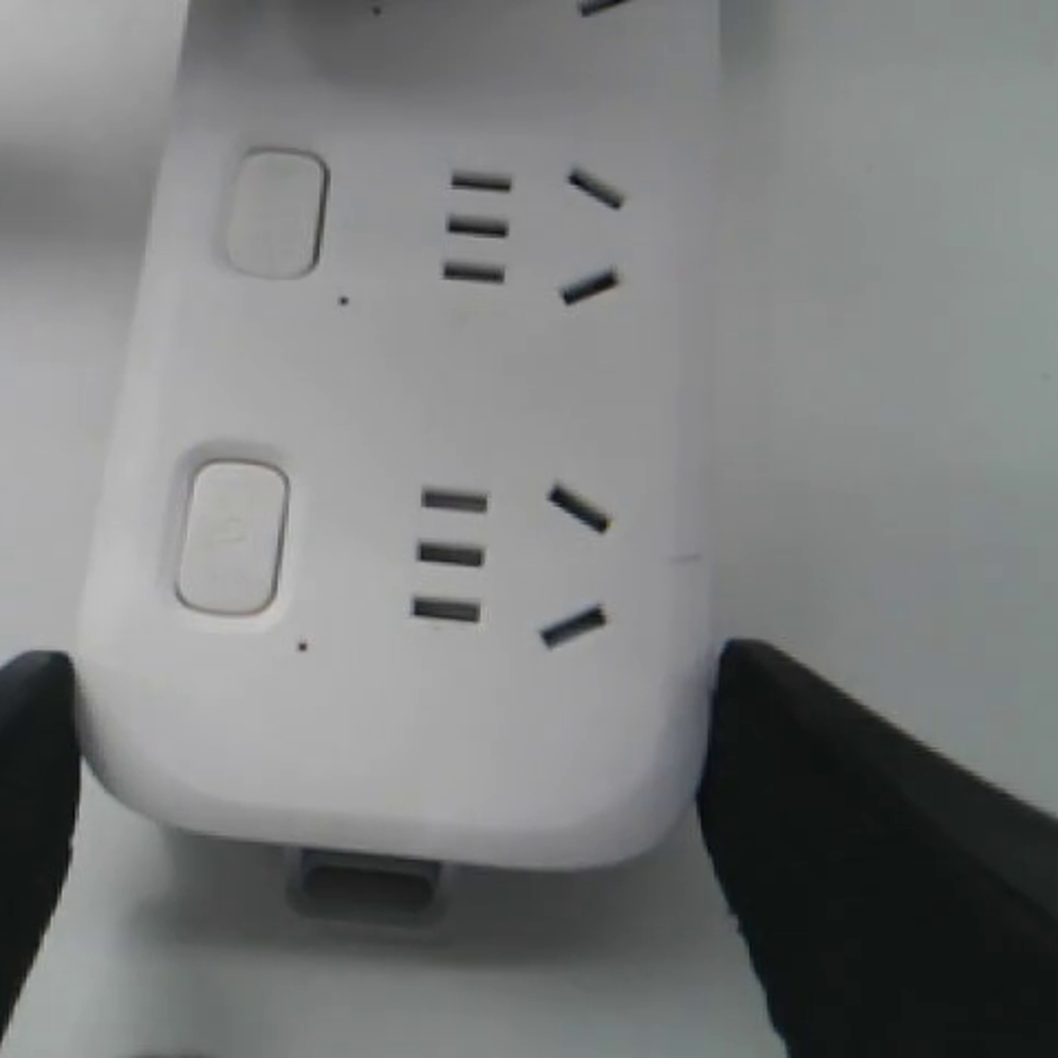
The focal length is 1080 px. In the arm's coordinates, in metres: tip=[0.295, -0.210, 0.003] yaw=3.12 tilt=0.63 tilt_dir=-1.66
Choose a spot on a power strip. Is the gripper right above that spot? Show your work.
Power strip: pixel (408, 441)
Going straight down, the gripper lands at: (396, 769)
Error right in the picture ~ 0.000 m
Error up in the picture ~ 0.032 m
Picture right, in the arm's axes = (cos(yaw), sin(yaw)) = (cos(3.12), sin(3.12)) = (-1.000, 0.022)
Picture up, in the arm's axes = (-sin(yaw), cos(yaw)) = (-0.022, -1.000)
Move = error right * picture right + error up * picture up = 0.000 * (-1.000, 0.022) + 0.032 * (-0.022, -1.000) = (-0.001, -0.032) m
Target = tip + move = (0.295, -0.210) + (-0.001, -0.032) = (0.294, -0.242) m
Length of the move = sqrt((-0.001)**2 + (-0.032)**2) = 0.032 m
Lined up (within 0.02 m)? 0.032 >= 0.02, so no
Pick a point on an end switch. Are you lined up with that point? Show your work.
End switch: pixel (232, 534)
Going straight down, the gripper lands at: (396, 769)
Error right in the picture ~ -0.017 m
Error up in the picture ~ 0.022 m
Picture right, in the arm's axes = (cos(yaw), sin(yaw)) = (cos(3.12), sin(3.12)) = (-1.000, 0.022)
Picture up, in the arm's axes = (-sin(yaw), cos(yaw)) = (-0.022, -1.000)
Move = error right * picture right + error up * picture up = -0.017 * (-1.000, 0.022) + 0.022 * (-0.022, -1.000) = (0.017, -0.022) m
Target = tip + move = (0.295, -0.210) + (0.017, -0.022) = (0.312, -0.232) m
Length of the move = sqrt(0.017**2 + (-0.022)**2) = 0.028 m
Lined up (within 0.02 m)? 0.028 >= 0.02, so no
